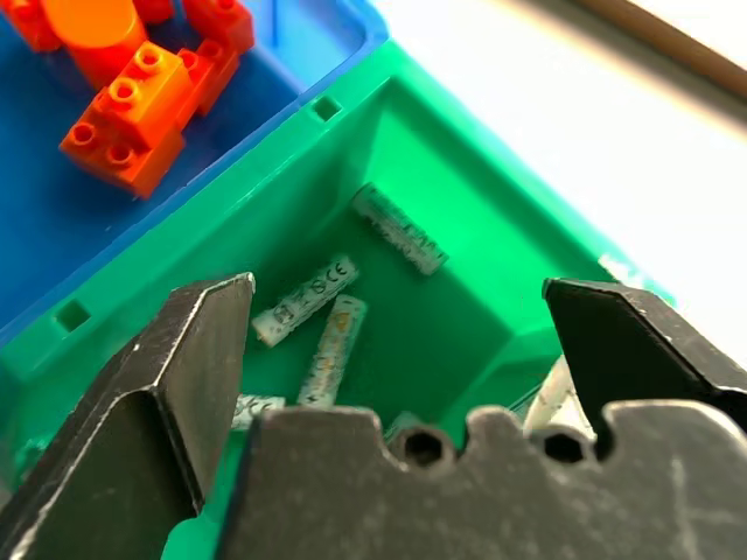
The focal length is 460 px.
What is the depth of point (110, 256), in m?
0.116
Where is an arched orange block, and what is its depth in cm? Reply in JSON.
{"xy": [102, 32], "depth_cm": 16.8}
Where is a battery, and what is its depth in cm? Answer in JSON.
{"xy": [320, 387], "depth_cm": 18.0}
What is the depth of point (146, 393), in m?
0.058
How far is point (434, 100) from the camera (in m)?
0.143
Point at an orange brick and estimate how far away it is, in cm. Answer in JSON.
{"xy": [222, 20], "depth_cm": 18.9}
